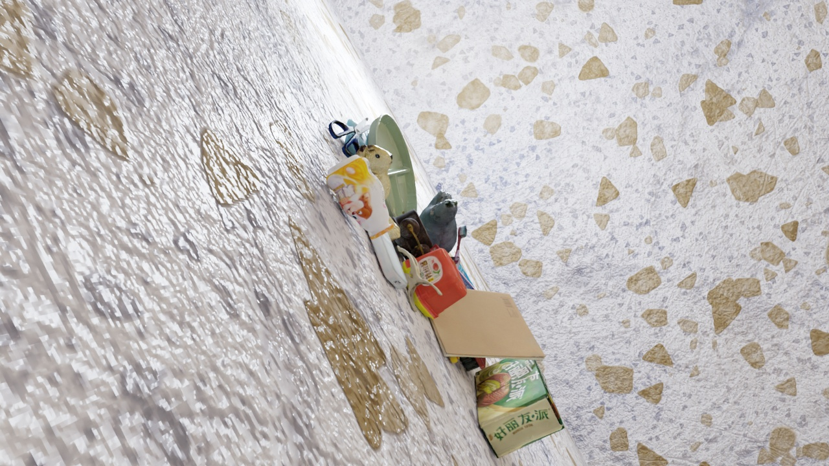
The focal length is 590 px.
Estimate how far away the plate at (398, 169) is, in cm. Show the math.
Edges: (377, 117), (408, 211)
True size: about 18.9 cm
Size in the image = sqrt((408 - 377)^2 + (211 - 117)^2) = 99 px
Depth = focal length * true size / size in the image = 590 * 18.9 / 99 = 112.6 cm
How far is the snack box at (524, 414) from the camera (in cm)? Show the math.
Edges: (494, 363), (529, 444)
True size: about 14.7 cm
Size in the image = sqrt((529 - 494)^2 + (444 - 363)^2) = 88 px
Depth = focal length * true size / size in the image = 590 * 14.7 / 88 = 98.6 cm
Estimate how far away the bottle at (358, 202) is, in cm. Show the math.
Edges: (343, 159), (392, 239)
True size: about 12.2 cm
Size in the image = sqrt((392 - 343)^2 + (239 - 159)^2) = 94 px
Depth = focal length * true size / size in the image = 590 * 12.2 / 94 = 76.6 cm
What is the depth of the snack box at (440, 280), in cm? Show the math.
Edges: (420, 255), (447, 308)
True size: about 9.4 cm
Size in the image = sqrt((447 - 420)^2 + (308 - 255)^2) = 59 px
Depth = focal length * true size / size in the image = 590 * 9.4 / 59 = 94.0 cm
